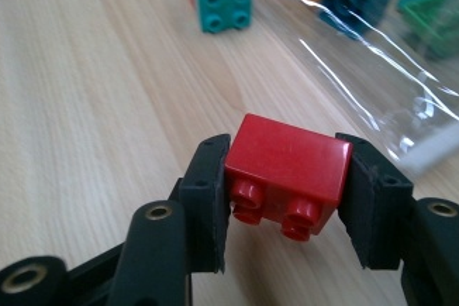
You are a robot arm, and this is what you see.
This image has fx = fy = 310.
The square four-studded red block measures 0.026m across.
